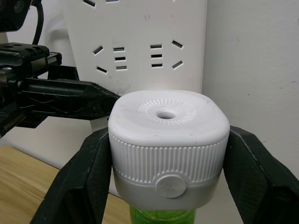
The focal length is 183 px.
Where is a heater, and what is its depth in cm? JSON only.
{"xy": [169, 142], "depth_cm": 7.0}
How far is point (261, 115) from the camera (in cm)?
16.8
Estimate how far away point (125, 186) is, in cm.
8.2
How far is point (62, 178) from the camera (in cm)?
6.1
